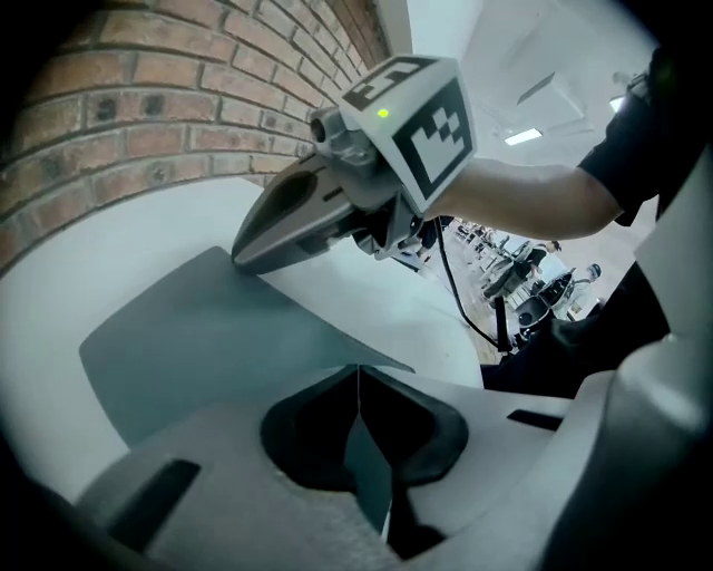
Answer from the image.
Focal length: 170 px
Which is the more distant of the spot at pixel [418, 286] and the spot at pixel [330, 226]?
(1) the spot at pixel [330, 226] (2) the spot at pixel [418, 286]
2
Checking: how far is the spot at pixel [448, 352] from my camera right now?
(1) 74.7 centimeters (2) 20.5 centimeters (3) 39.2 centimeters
2
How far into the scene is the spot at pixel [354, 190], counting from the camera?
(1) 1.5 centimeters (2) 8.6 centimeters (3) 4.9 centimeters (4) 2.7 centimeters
2
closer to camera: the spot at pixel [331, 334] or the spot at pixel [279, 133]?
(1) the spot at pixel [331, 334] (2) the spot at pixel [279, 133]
1
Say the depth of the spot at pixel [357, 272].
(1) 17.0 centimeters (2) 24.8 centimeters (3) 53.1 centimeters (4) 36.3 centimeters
2
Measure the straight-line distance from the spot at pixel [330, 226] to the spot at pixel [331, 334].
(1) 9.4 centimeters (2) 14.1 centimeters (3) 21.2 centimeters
1
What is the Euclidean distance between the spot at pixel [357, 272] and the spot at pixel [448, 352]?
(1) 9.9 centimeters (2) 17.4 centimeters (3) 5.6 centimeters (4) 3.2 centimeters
2
